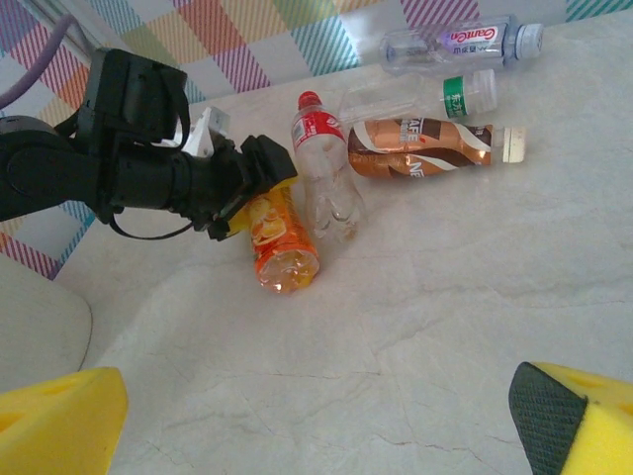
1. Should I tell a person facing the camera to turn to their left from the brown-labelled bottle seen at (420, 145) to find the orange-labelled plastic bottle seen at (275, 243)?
no
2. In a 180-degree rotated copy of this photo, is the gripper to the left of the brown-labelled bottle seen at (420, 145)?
no
